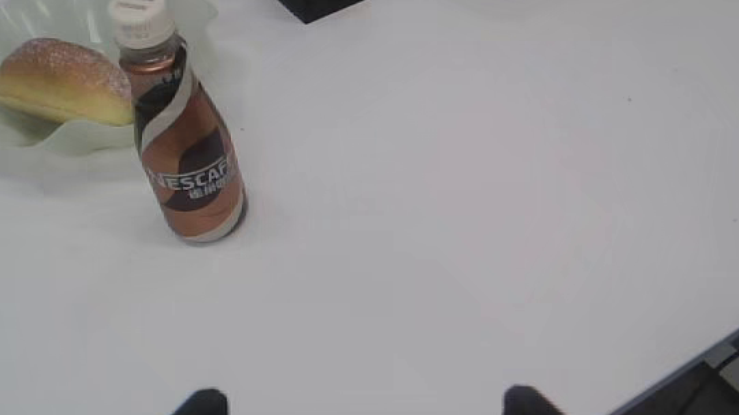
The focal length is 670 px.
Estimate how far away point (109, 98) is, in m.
0.505
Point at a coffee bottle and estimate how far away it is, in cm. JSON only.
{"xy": [180, 134], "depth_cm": 39.3}
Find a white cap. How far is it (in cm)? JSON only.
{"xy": [145, 25], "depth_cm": 34.5}
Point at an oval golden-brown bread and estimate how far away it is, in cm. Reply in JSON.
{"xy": [53, 79], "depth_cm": 49.8}
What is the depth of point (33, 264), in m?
0.464
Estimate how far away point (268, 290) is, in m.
0.437
